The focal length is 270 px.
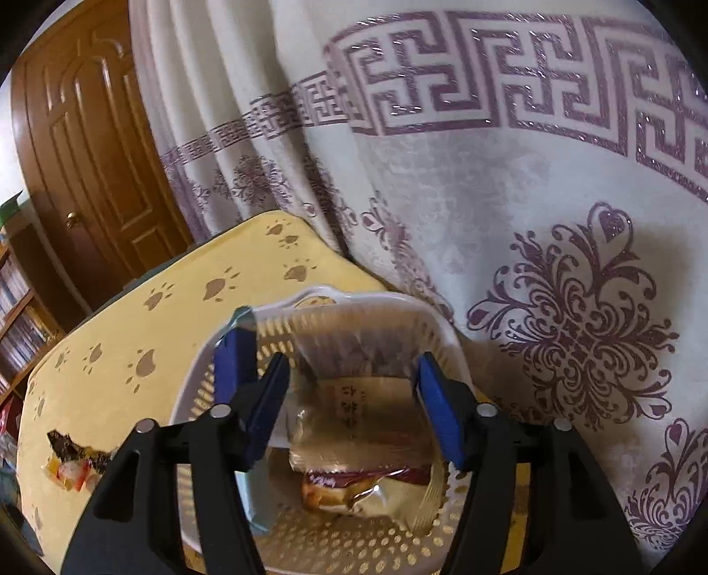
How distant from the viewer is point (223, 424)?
0.215 feet

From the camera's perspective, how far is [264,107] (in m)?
0.225

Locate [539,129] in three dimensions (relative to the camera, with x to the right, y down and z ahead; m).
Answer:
(0.071, -0.060, 0.071)

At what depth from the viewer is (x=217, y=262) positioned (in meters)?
0.398

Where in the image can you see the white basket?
(337,543)

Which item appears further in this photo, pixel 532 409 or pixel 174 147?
pixel 174 147

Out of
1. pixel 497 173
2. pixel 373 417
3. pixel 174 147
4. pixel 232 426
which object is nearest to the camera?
pixel 232 426

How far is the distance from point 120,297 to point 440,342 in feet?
1.879

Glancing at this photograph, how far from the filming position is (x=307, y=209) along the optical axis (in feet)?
1.027

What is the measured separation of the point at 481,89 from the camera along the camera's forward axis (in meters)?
0.072

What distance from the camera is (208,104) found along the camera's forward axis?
15.10 inches

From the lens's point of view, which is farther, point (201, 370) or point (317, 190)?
point (317, 190)

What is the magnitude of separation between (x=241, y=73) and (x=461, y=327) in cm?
31.7

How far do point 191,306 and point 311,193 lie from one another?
0.725 ft

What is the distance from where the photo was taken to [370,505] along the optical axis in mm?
105

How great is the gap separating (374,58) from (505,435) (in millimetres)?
134

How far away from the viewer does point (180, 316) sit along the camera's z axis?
31.7 cm

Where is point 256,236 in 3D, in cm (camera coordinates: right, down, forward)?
(-15.9, -8.9, 43.5)
